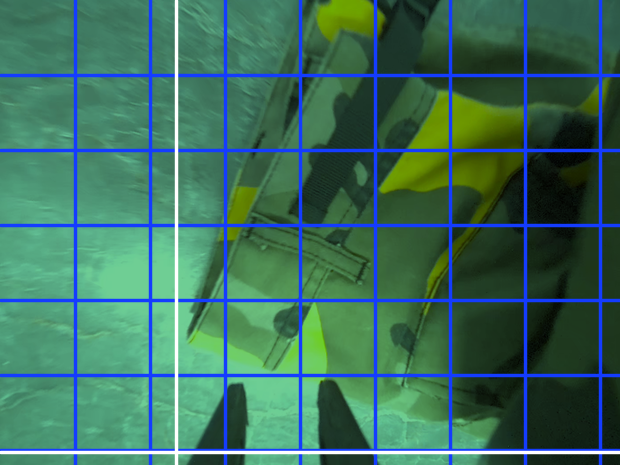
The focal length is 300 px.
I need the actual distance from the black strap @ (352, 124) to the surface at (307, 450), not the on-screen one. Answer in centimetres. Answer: 19.2 cm
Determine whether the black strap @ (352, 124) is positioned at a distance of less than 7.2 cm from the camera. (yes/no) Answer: no
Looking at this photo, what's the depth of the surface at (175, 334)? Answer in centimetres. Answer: 15.5 cm
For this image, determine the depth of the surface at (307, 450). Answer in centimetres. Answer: 20.2 cm
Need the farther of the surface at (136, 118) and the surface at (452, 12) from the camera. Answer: the surface at (452, 12)
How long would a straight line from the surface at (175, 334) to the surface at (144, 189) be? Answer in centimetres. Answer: 7.4 cm
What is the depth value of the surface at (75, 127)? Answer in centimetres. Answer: 11.8 cm
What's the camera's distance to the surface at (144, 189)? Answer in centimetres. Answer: 13.2 cm
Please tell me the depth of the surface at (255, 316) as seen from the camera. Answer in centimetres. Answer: 14.2 cm
